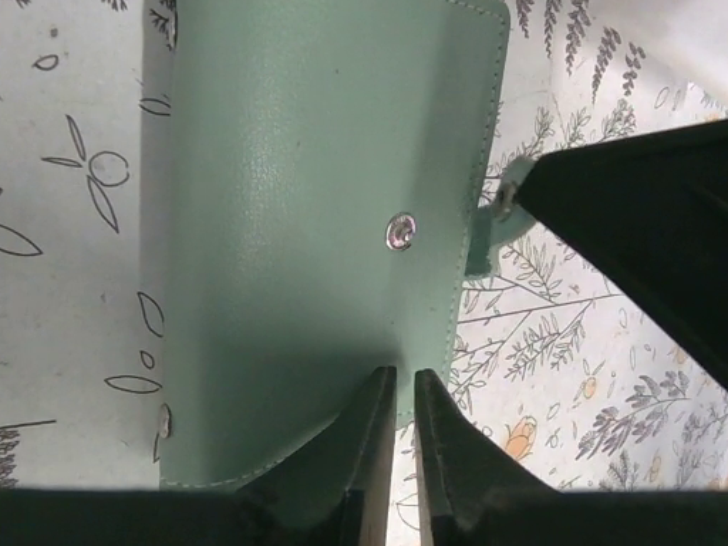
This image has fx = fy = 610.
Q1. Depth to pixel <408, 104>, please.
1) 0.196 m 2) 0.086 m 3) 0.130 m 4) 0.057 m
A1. 3)

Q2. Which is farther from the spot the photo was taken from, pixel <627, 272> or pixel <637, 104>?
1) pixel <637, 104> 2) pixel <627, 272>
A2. 1)

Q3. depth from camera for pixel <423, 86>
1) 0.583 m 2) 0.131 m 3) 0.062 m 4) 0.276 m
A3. 2)

